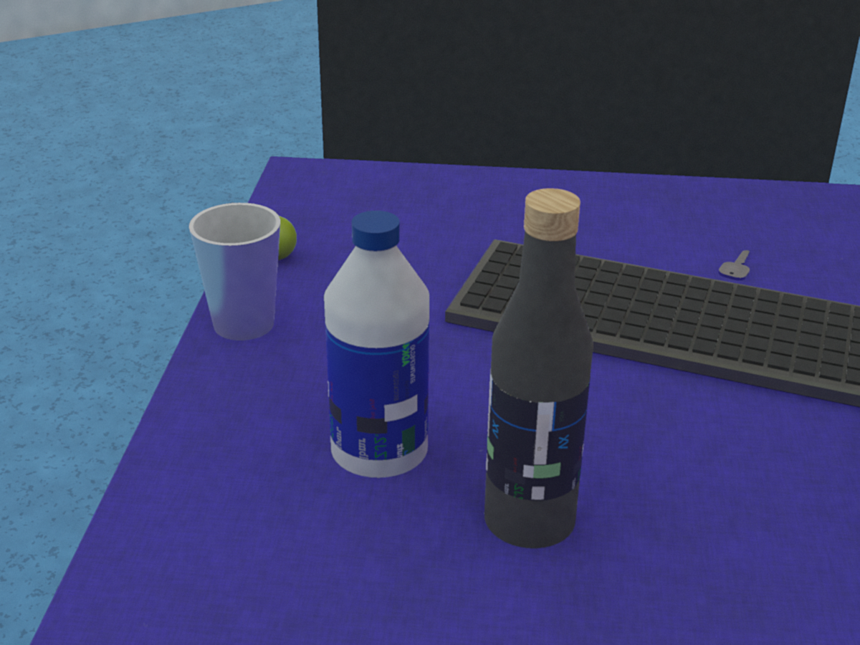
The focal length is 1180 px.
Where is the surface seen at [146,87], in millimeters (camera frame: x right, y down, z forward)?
(-747, -621, 3118)

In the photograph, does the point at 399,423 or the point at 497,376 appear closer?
the point at 497,376

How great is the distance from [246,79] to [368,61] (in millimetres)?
1696

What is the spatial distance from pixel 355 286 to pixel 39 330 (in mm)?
1532

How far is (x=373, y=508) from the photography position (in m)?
0.781

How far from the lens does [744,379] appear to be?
2.954 ft

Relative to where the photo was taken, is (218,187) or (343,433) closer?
(343,433)

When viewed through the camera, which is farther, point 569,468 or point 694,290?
point 694,290

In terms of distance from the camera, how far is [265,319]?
37.31 inches

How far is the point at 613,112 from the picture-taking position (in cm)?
155.9

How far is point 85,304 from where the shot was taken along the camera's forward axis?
2.204 m

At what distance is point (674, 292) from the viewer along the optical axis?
38.79 inches

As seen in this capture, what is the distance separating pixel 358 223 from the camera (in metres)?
0.738

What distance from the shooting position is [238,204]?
3.104 feet

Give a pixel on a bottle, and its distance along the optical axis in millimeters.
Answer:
[540,385], 682 millimeters

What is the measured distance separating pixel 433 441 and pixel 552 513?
0.432 ft

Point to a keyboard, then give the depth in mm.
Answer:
(690, 323), 947 mm

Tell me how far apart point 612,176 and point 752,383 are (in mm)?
371

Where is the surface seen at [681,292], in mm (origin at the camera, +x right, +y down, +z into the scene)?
(210, -25, 984)
